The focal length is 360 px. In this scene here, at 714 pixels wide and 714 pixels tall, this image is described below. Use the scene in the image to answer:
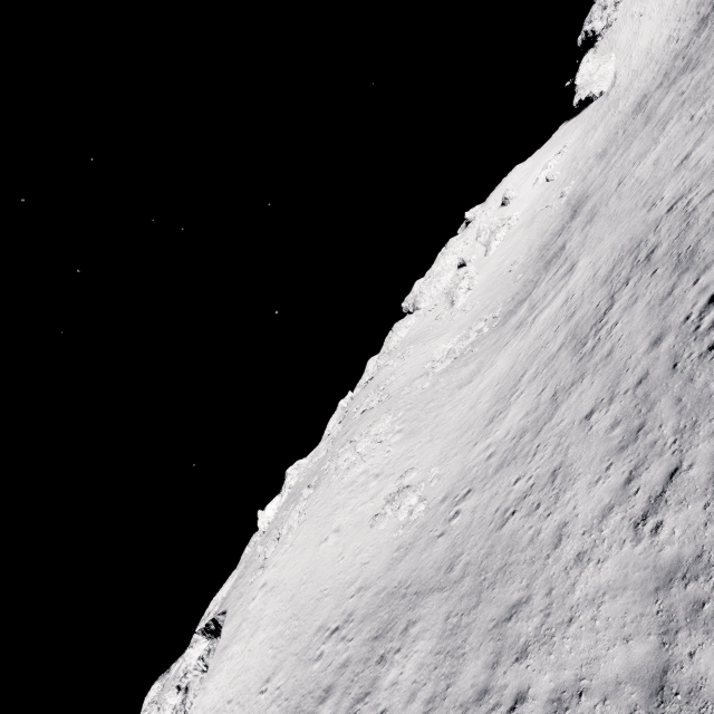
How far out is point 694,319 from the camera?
10.7 metres

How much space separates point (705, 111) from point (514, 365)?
2179cm

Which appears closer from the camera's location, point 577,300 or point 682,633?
point 682,633

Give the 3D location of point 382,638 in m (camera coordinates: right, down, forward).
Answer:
(0.95, 10.64, 13.48)

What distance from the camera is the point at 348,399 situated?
63906mm

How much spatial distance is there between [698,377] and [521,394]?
9.88m

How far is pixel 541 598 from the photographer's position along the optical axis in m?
8.73

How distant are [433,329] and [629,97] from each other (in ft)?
156

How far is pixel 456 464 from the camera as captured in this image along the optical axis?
1938 cm

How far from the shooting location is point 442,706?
9031mm

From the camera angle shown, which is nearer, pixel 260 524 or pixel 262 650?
pixel 262 650

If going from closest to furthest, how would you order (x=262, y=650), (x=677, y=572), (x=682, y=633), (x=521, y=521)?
(x=682, y=633), (x=677, y=572), (x=521, y=521), (x=262, y=650)

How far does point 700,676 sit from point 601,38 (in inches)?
4265

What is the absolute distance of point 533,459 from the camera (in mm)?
13492

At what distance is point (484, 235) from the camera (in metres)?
72.2

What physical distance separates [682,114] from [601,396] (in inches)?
1215

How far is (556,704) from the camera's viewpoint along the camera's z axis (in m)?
6.71

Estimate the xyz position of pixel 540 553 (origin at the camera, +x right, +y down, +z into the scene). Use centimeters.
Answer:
(505, 542, 983)

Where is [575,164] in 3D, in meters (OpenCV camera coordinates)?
(36.29, -32.02, 59.41)

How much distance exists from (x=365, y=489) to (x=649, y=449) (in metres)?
20.3

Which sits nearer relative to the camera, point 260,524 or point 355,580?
point 355,580

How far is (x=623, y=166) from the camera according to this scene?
3372 centimetres

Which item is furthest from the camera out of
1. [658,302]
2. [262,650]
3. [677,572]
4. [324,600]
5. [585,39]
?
[585,39]
